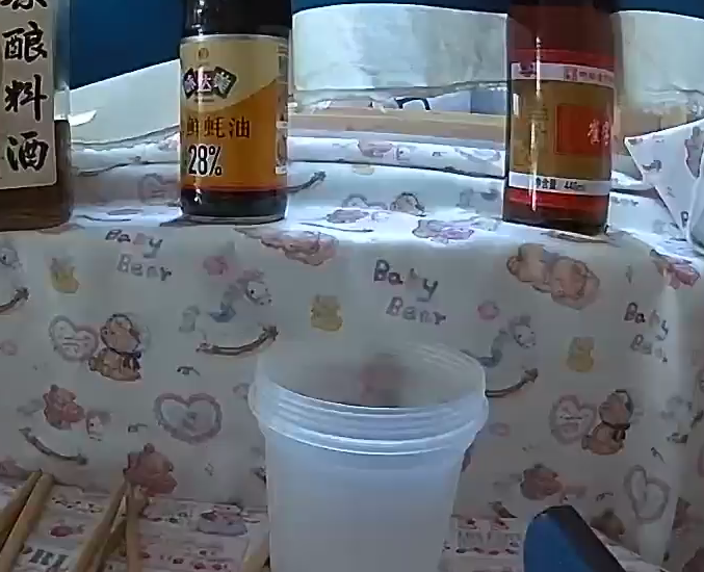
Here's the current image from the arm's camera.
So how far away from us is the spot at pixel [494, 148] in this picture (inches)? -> 17.2 in
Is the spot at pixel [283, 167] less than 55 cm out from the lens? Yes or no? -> Yes
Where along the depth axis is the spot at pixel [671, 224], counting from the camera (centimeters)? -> 38.7 cm
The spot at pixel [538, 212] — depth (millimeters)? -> 341 mm
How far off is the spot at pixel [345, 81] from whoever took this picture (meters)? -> 0.290 m
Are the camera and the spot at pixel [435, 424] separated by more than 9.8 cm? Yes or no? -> Yes
